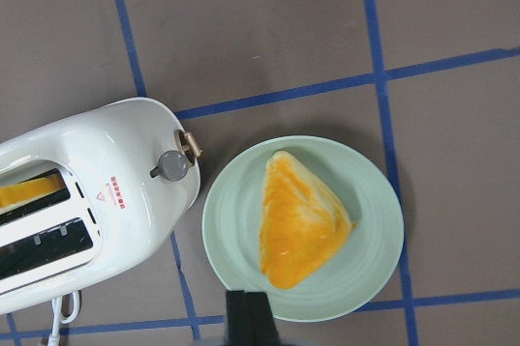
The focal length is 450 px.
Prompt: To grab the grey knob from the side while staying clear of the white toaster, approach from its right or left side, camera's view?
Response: right

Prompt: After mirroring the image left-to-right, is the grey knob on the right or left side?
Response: right

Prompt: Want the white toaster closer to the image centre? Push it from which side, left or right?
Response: left

